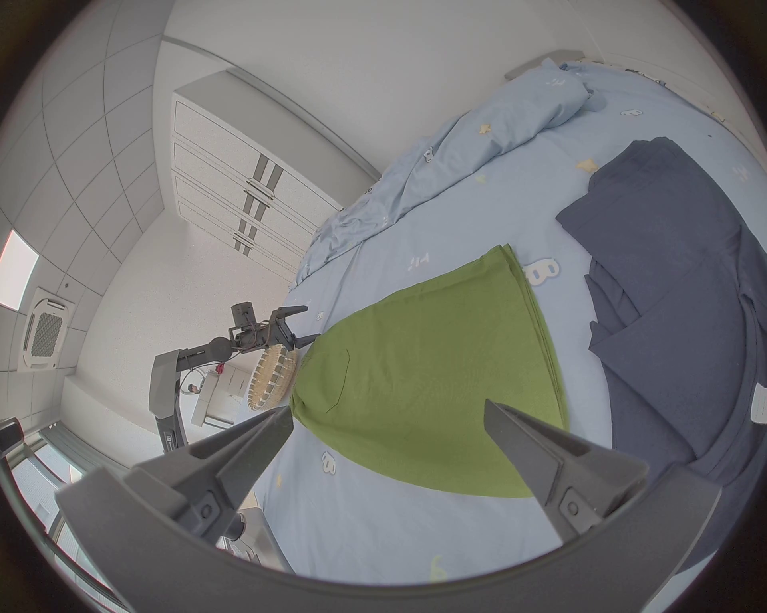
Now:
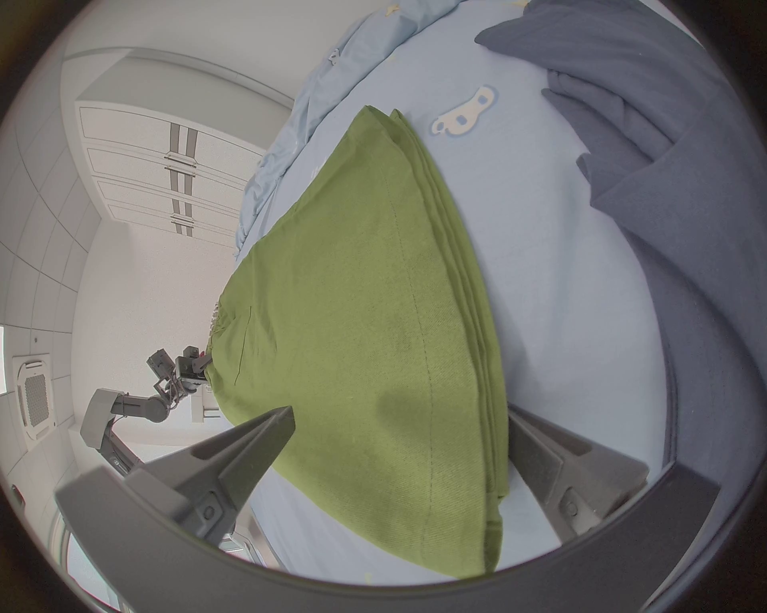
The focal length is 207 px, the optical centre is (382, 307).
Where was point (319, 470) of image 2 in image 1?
[435, 464]
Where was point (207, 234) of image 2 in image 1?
[264, 260]
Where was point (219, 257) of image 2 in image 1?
[267, 282]
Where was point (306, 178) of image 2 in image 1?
[403, 259]
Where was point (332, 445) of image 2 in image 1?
[448, 448]
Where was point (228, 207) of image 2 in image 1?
[291, 243]
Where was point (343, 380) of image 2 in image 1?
[460, 411]
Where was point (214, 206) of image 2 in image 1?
[278, 238]
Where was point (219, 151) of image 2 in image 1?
[298, 194]
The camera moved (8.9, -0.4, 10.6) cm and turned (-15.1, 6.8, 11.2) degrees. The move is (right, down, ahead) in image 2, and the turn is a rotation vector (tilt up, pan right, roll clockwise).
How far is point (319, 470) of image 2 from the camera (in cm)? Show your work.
Match in image 1: (435, 464)
Lens distortion: too large to triangulate
Depth by eye ≈ 9.9 cm
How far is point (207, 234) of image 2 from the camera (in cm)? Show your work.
Match in image 1: (264, 260)
Lens distortion: too large to triangulate
Depth by eye ≈ 168.3 cm
